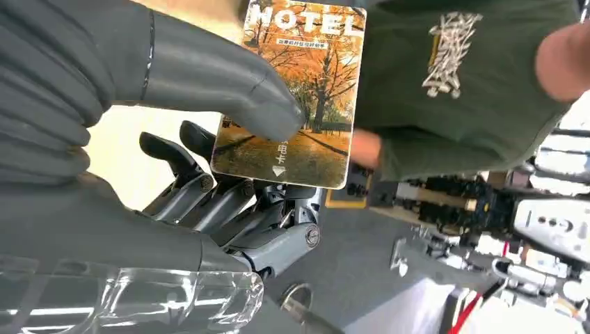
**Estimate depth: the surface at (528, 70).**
52.1 centimeters.

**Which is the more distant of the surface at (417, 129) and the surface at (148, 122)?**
The surface at (417, 129).

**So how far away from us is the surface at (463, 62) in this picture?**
57.5 centimeters.

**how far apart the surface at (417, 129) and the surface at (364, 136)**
11.3 centimeters.

